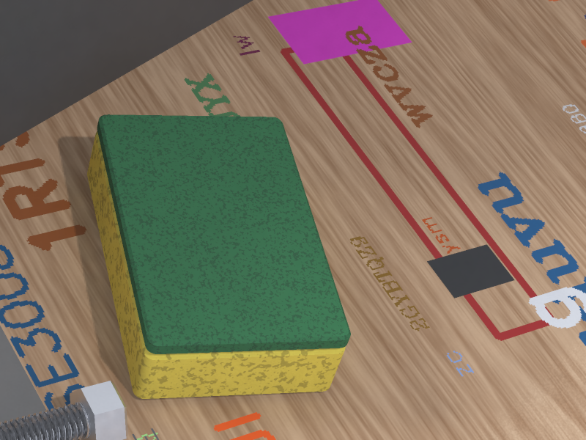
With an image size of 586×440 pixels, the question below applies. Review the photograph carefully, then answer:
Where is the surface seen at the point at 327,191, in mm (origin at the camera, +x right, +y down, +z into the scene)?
(13, -11, 641)

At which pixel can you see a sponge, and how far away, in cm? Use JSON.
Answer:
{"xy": [213, 257], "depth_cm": 56.1}

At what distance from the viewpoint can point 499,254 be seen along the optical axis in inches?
25.18

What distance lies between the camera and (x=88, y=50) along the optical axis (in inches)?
24.62

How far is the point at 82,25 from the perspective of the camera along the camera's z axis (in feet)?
2.002

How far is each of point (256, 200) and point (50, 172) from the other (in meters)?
0.081

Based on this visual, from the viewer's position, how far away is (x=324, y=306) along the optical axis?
558 millimetres

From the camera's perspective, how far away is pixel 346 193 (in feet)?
2.109

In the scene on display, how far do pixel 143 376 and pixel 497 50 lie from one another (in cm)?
26.1

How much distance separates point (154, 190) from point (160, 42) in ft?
0.357

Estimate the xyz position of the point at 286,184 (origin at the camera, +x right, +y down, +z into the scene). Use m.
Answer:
(-0.002, -0.012, 0.594)

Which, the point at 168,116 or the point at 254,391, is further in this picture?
the point at 168,116

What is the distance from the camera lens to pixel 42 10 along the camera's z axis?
58.2 centimetres

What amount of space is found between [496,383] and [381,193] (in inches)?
3.71

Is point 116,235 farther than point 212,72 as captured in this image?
No

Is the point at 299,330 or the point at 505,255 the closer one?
the point at 299,330

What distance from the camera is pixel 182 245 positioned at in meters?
0.562

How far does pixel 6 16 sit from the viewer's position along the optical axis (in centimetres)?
56.7
